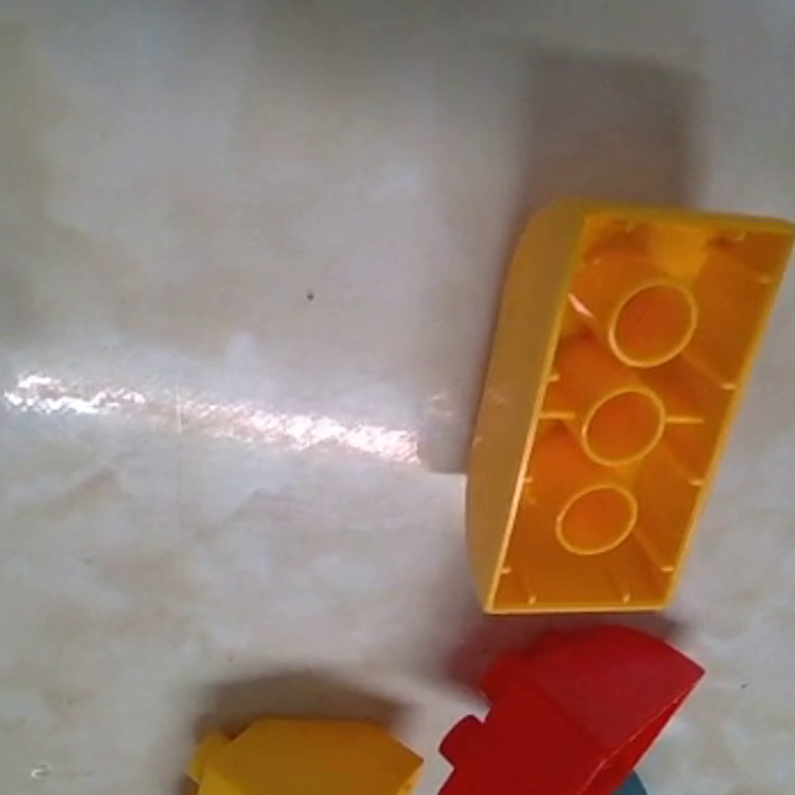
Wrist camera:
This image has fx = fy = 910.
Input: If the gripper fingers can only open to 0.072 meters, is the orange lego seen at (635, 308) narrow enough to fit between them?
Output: yep
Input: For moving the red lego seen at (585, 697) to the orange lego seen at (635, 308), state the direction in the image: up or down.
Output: up
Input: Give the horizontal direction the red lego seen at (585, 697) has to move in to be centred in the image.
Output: left
